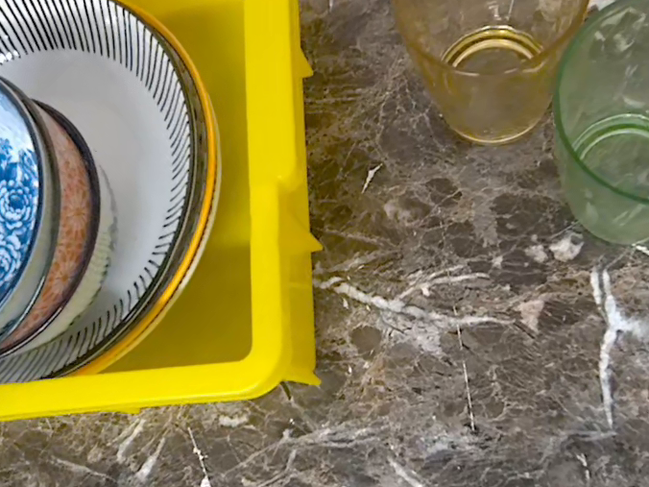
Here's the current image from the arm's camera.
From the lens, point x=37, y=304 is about 0.27 meters away.
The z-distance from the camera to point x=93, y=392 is 0.26 meters.
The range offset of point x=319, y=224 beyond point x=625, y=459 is 0.07 meters.
